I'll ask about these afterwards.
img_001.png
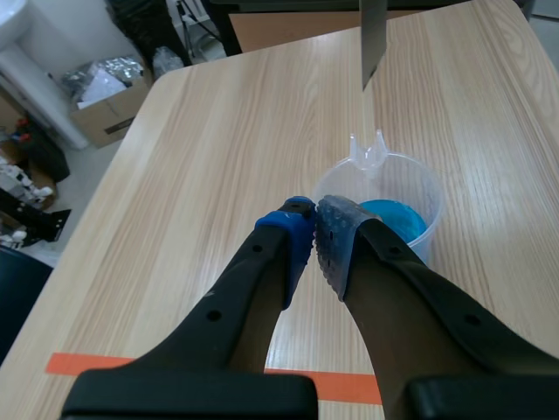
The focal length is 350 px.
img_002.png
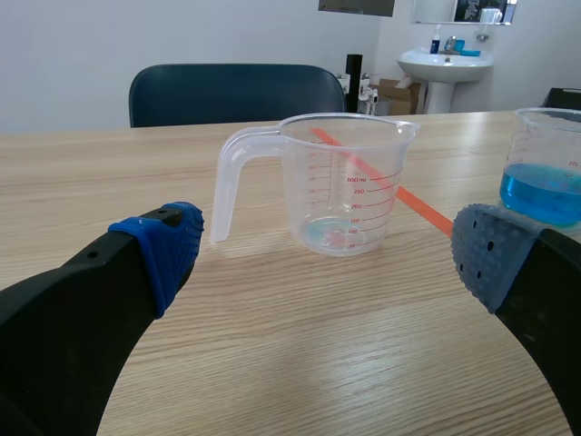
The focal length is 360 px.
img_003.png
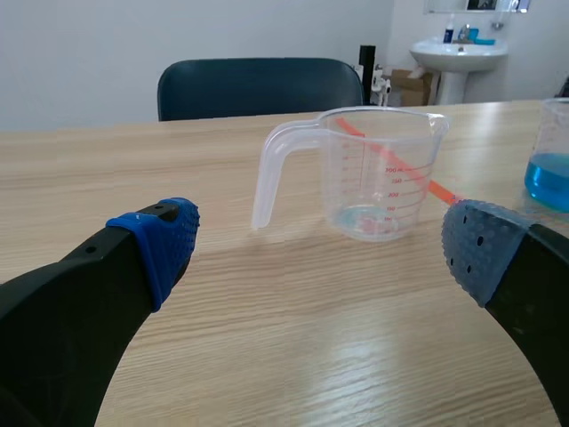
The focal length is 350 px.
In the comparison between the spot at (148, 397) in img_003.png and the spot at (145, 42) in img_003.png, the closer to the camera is the spot at (148, 397) in img_003.png.
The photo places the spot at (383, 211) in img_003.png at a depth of 0.252m.
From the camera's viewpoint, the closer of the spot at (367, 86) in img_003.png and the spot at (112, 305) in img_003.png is the spot at (112, 305) in img_003.png.
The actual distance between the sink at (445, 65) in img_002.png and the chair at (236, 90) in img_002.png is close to 1.865m.
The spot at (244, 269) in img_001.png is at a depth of 0.077m.
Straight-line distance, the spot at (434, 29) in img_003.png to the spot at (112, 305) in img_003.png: 2.829m.
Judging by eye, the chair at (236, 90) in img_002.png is 0.737m from the camera.
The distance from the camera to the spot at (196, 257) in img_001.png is 0.375m.
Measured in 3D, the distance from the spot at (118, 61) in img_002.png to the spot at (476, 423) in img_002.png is 2.090m.
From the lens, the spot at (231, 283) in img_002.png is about 0.232m away.
